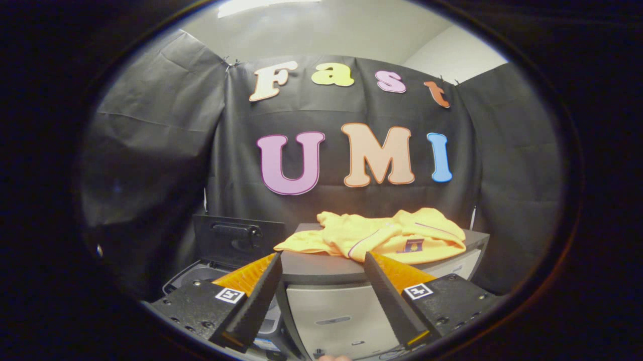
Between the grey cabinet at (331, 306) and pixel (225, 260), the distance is 481 millimeters.
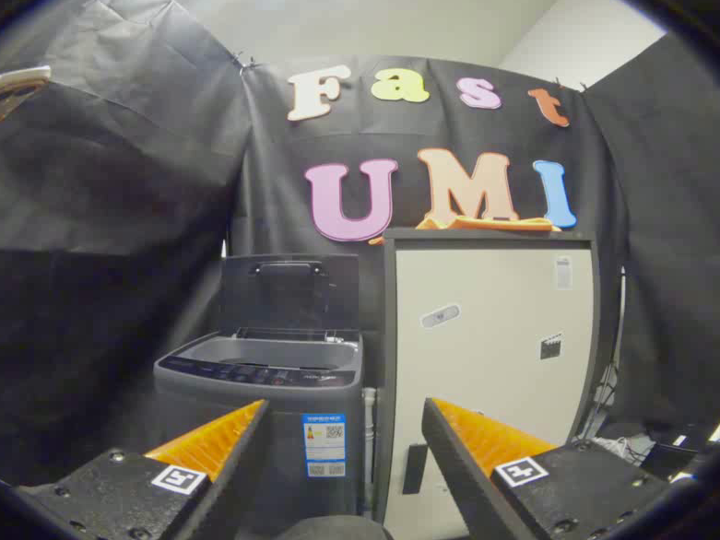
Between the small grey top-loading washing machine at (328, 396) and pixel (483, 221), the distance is 356 millimeters.
